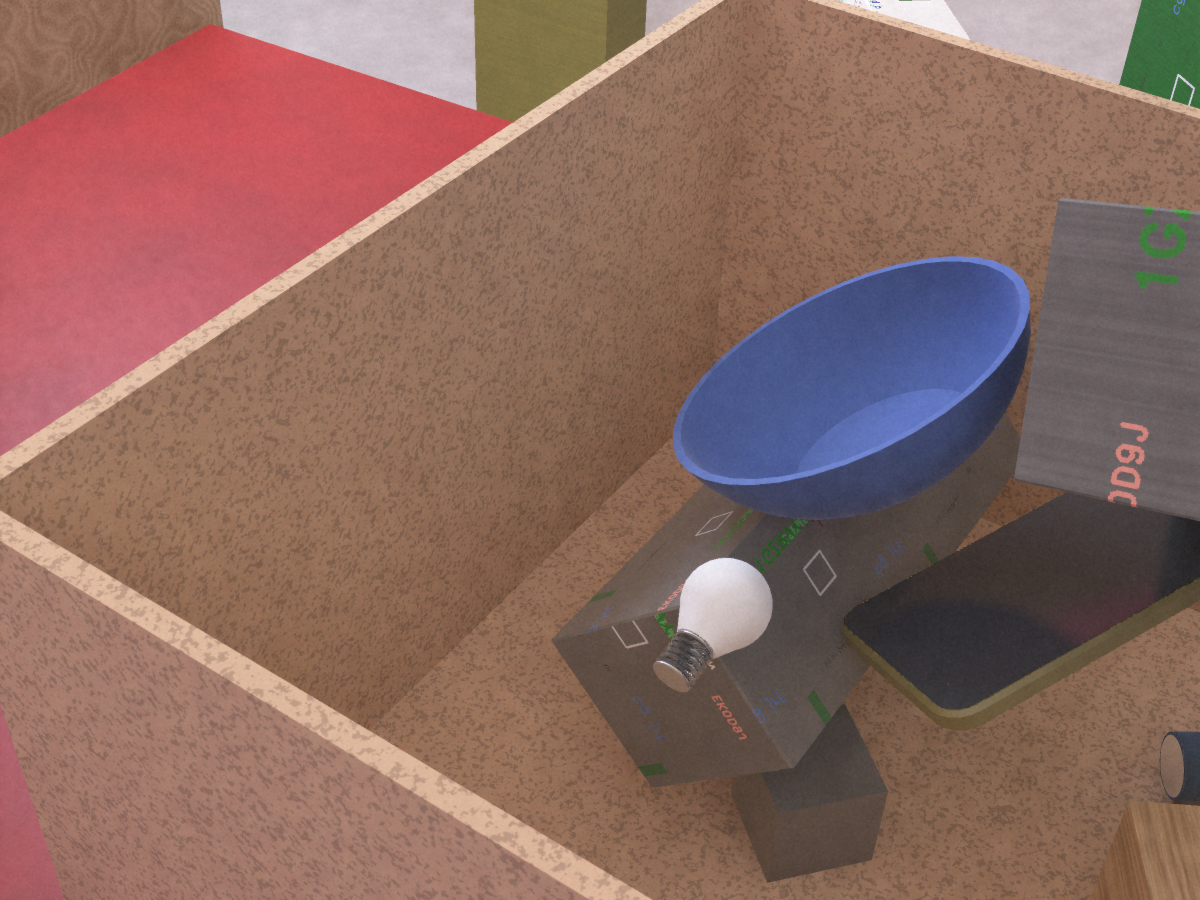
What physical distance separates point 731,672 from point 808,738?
0.127ft

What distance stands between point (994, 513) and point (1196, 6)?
24.1 centimetres

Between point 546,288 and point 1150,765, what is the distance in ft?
0.982

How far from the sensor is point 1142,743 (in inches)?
24.57

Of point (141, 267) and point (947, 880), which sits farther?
point (141, 267)

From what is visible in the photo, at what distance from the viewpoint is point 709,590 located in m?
0.483

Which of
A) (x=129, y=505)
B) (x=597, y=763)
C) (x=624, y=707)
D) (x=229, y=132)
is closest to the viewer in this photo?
(x=129, y=505)

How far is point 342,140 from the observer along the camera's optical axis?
3.190 feet

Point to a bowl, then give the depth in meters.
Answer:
(861,390), 0.574 meters

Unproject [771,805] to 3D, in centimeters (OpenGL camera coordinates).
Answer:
(6.0, -12.4, -55.0)

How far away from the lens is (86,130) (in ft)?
3.190

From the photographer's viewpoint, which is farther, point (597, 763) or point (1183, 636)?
point (1183, 636)

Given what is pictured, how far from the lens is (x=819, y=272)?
700 mm

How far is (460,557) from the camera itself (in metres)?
0.625

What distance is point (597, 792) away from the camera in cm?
59.8

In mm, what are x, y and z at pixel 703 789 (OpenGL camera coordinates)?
(39, -129, -601)

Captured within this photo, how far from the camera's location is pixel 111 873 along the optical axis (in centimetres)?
46.5

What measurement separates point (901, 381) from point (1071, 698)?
16.7 centimetres
